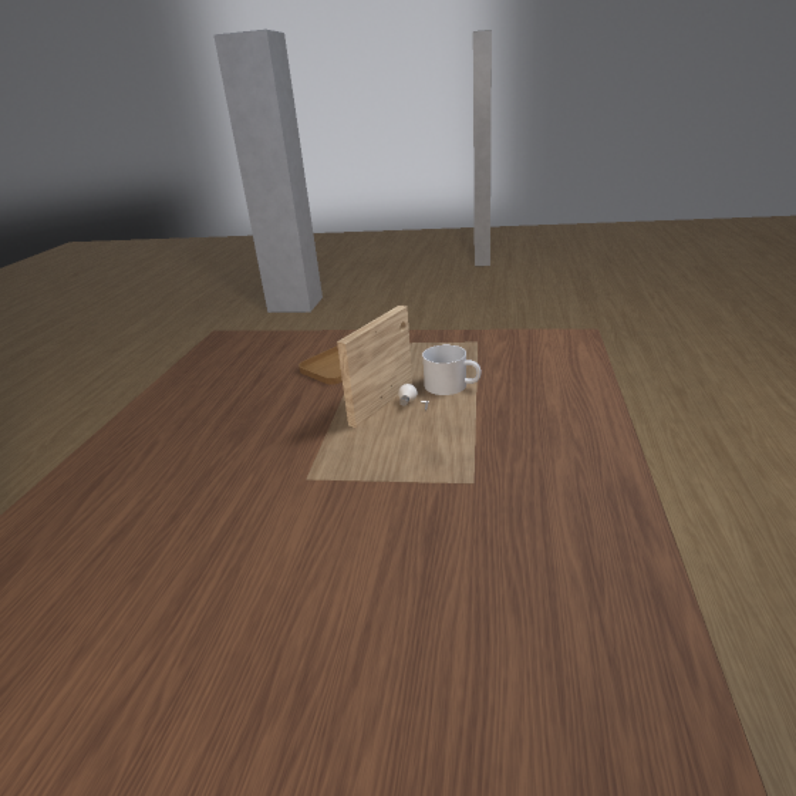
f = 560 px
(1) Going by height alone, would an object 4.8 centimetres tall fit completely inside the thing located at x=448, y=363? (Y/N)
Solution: Y.
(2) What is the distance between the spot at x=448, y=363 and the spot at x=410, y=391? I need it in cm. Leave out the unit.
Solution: 9.9
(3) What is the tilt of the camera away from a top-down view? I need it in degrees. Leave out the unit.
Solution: 61
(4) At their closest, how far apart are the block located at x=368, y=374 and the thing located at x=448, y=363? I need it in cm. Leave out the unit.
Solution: 2.8
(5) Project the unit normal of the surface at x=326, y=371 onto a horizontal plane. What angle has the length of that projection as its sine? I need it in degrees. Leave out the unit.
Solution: 6
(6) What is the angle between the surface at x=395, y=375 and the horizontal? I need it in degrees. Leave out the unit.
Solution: 90
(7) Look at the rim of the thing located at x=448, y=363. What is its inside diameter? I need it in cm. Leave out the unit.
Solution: 9.0
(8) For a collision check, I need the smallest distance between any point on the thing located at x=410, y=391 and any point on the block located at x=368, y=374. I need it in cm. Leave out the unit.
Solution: 1.6
